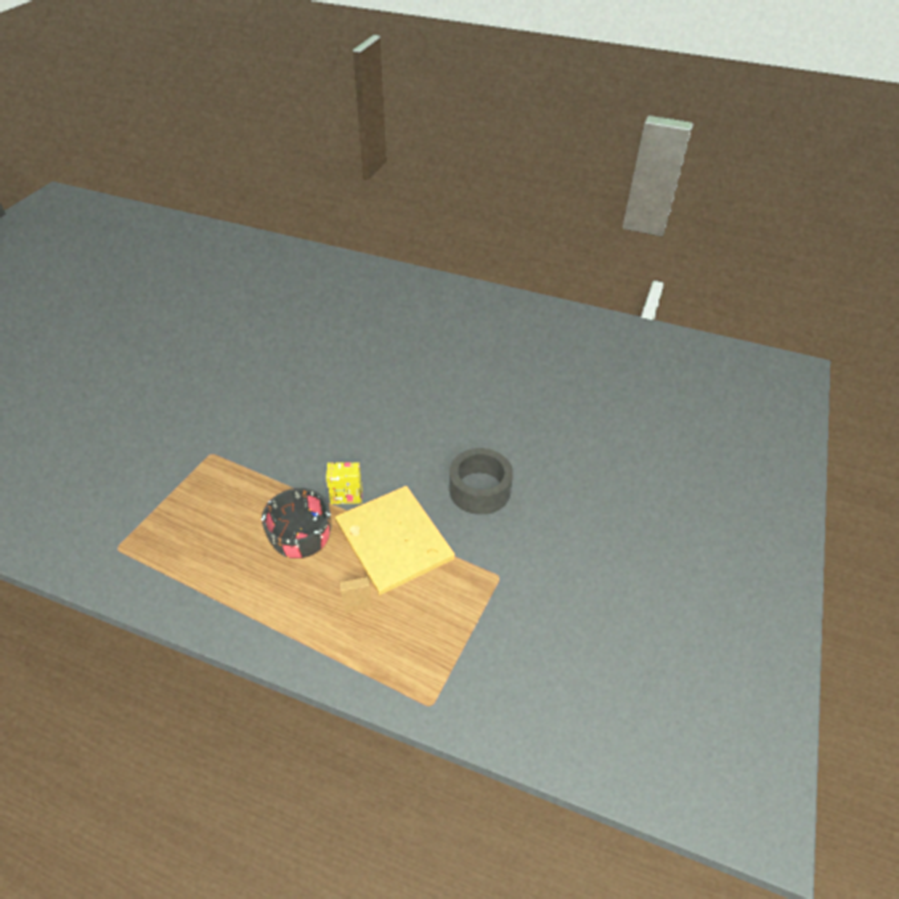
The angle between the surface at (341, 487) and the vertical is 0°.
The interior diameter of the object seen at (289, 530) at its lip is 0.094 m.
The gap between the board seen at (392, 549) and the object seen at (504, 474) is 0.056 m.
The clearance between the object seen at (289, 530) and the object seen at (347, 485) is 0.023 m.
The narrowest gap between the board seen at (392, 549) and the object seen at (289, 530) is 0.009 m.
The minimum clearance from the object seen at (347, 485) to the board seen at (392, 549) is 0.014 m.
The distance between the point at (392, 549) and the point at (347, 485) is 0.130 m.
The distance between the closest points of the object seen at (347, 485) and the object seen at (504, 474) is 0.144 m.
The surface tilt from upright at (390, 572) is 89°.
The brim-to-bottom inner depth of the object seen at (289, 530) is 0.044 m.
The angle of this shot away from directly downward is 43°.
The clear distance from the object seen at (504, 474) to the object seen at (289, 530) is 0.198 m.
